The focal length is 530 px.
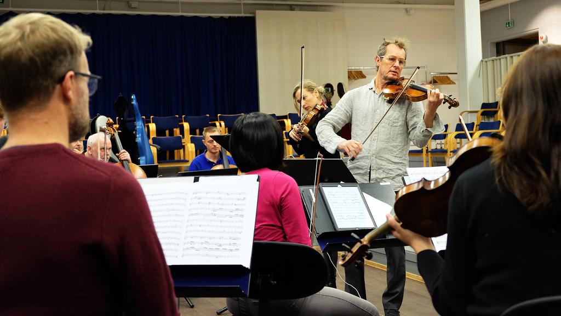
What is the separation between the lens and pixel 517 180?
42.0 inches

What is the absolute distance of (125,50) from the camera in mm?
11844

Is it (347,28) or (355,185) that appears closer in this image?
(355,185)

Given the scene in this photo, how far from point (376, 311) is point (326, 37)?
37.4ft

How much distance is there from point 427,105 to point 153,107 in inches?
395

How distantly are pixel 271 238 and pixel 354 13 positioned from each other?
12237 mm

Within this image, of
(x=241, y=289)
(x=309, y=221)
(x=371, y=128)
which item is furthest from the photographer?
(x=371, y=128)

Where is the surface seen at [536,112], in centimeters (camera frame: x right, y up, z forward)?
(52, 9, 108)

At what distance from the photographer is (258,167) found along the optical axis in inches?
81.8

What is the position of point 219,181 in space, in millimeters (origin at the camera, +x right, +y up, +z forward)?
(-210, -80, 1819)

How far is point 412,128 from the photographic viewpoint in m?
3.02

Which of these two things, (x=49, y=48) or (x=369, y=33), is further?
(x=369, y=33)

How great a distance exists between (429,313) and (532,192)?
2.50 metres

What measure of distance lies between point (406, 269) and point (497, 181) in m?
3.42

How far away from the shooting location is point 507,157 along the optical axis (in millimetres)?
1095

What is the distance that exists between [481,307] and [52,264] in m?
0.86

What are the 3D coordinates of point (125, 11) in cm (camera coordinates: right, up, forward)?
(-350, 332, 1197)

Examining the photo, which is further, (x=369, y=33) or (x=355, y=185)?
(x=369, y=33)

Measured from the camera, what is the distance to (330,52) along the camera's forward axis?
1288 cm

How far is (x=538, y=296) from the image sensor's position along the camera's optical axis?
1.08 meters

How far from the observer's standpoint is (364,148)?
120 inches

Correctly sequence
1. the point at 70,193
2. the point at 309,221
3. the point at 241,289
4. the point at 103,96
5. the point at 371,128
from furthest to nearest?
the point at 103,96 > the point at 371,128 > the point at 309,221 > the point at 241,289 > the point at 70,193

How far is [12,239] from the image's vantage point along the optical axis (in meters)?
0.88
